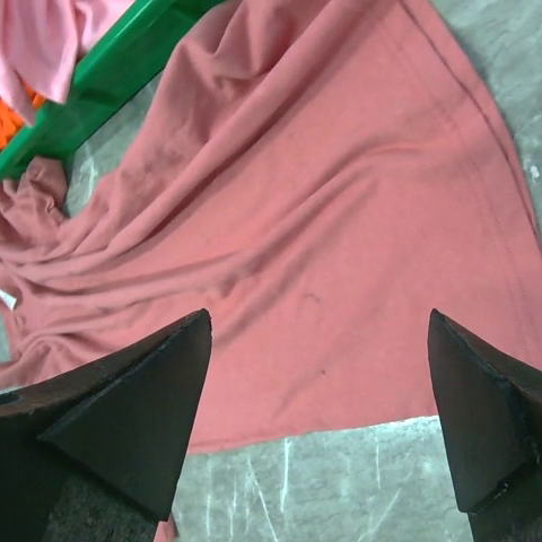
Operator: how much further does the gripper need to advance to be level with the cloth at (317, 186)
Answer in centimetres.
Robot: 15.2 cm.
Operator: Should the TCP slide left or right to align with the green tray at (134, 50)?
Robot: Left.
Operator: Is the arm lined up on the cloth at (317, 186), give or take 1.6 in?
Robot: No.
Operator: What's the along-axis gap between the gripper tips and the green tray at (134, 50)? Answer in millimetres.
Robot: 255 mm.
